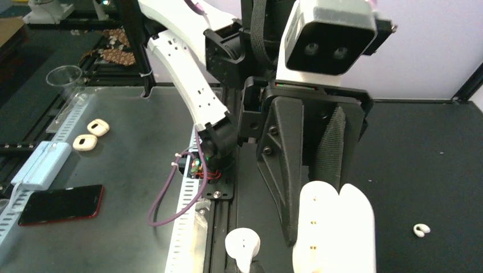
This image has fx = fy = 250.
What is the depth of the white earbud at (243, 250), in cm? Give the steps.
Real size ≈ 1.4 cm
Edge pixels: (226, 250), (258, 250)
Size in pixels = 258 − 226 = 32 px
Depth = focal length × real size ÷ size in pixels = 250 × 1.4 ÷ 32 = 10.9 cm
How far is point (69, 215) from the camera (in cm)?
51.1
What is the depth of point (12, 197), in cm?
53.4
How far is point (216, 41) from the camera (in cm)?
29.8
